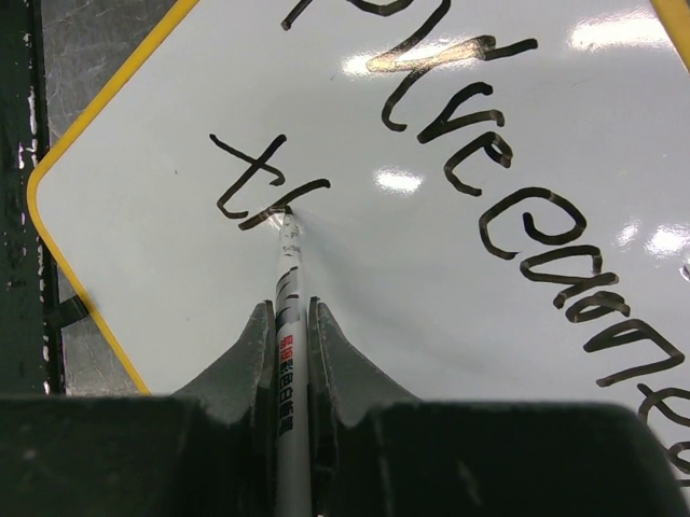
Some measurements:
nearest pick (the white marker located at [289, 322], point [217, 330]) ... The white marker located at [289, 322]
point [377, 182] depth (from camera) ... 6.8 inches
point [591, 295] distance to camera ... 6.3 inches
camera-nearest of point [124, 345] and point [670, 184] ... Point [670, 184]
